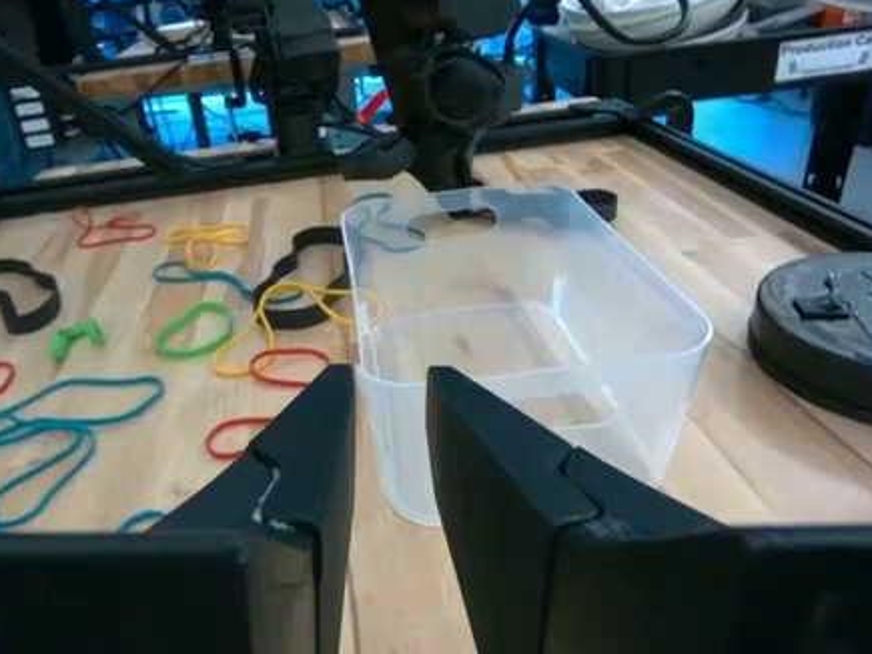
Looking down from my wrist, is the bin at pixel <526, 334> off to my left? Return JSON. Answer: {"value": false}
